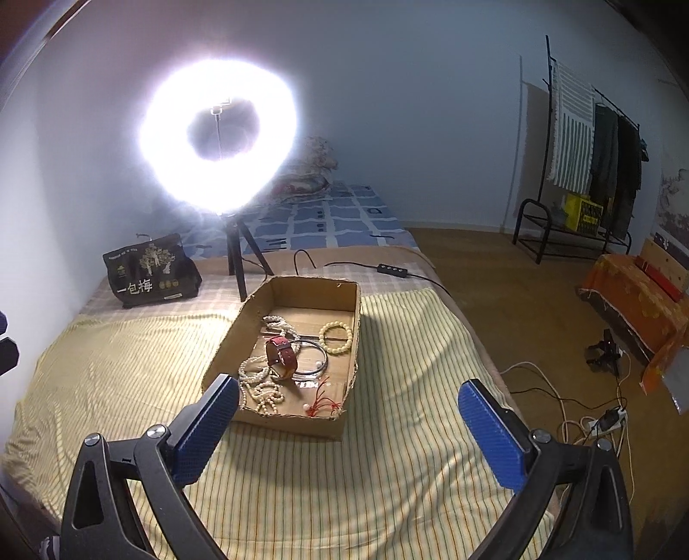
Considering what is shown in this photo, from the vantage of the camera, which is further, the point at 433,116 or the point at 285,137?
the point at 433,116

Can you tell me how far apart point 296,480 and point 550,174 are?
80.02 inches

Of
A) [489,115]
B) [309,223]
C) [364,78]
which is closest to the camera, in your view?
[309,223]

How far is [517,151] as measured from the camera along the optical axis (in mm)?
1518

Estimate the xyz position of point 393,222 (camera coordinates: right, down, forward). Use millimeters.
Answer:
(187, -302, 999)

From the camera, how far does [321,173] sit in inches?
45.52

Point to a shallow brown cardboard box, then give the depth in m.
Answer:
[301, 420], 0.247 m

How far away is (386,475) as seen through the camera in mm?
241

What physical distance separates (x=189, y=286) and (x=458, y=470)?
60.1 cm

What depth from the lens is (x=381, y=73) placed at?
48.61 inches

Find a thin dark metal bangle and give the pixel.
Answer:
[316, 349]

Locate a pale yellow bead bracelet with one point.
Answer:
(336, 338)

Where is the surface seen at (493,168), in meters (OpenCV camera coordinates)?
(1.129, -1.002, 1.619)

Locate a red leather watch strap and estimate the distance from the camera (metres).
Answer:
(282, 353), 0.325 metres

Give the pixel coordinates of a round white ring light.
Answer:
[217, 135]

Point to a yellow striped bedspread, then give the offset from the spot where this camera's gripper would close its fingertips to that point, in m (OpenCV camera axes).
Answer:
(387,474), offset (0.045, 0.155, 0.113)

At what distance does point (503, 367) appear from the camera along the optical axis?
787mm

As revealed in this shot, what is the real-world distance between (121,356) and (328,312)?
1.402 feet

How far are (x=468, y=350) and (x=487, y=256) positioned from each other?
135.3cm

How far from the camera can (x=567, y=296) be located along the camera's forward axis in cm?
113.3

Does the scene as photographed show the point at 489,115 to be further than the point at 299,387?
Yes

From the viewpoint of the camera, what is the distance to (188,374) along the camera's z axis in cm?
35.6

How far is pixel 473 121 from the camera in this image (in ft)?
4.657
